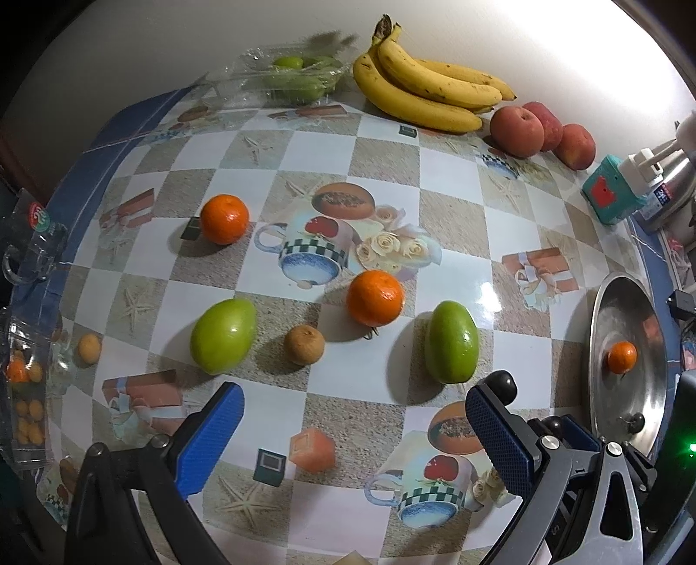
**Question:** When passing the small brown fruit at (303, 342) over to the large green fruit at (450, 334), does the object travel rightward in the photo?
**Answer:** yes

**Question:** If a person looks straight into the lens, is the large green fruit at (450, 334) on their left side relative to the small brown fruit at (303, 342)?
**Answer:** yes

